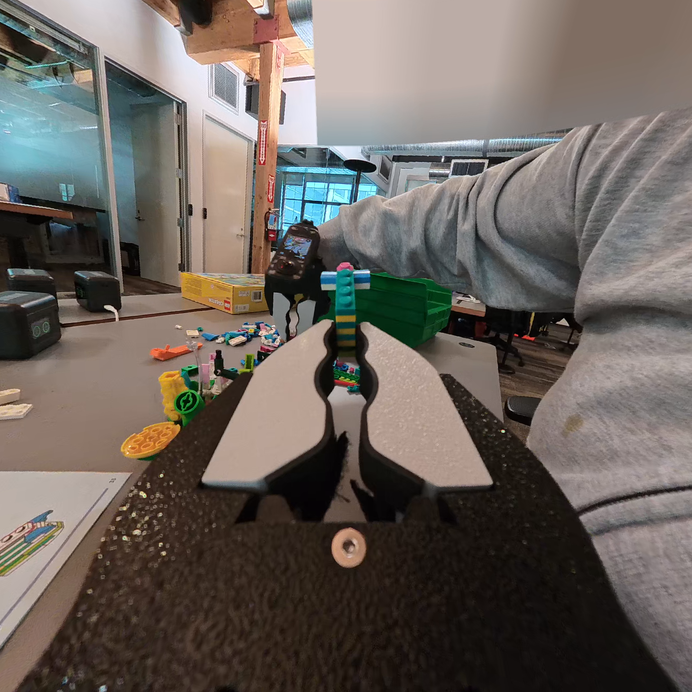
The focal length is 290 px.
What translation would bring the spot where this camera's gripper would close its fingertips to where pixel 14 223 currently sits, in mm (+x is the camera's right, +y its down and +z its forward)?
(-1384, -503, 1069)

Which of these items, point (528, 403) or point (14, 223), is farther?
point (14, 223)

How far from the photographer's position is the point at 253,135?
15.572 feet

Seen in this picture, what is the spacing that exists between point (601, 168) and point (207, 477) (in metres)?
0.323

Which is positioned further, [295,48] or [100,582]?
[295,48]

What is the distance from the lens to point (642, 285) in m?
0.172

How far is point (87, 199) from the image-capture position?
3.171m

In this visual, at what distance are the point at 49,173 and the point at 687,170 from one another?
14.453ft

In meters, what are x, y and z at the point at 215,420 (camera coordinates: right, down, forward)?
(-0.035, 0.020, 0.078)

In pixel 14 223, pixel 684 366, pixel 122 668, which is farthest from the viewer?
pixel 14 223

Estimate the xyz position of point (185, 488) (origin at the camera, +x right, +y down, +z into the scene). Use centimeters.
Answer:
(-3.4, 3.0, 6.2)

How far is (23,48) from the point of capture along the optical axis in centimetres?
251.7

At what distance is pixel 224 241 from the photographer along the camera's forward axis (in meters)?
4.804

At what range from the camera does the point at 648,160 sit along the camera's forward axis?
0.625ft

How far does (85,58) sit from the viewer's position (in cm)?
286.1

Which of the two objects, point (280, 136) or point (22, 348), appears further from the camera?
point (280, 136)

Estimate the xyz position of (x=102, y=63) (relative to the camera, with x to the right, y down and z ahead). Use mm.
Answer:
(-2428, -2816, 2899)

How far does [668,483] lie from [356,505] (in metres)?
0.158

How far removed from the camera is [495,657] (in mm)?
39

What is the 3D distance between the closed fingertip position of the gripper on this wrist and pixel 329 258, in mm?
332

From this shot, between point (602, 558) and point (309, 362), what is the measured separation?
0.529 ft

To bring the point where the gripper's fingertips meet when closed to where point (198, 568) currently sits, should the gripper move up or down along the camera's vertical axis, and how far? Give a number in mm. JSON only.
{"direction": "down", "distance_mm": 45}

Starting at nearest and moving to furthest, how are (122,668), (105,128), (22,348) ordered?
(122,668)
(22,348)
(105,128)

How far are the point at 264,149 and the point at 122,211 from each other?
2424 millimetres

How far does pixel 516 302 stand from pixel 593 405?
20.7cm

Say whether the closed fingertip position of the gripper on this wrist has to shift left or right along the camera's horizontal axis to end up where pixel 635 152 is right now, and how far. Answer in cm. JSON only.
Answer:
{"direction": "right", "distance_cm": 19.6}

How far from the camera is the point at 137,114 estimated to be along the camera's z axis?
3.780 m
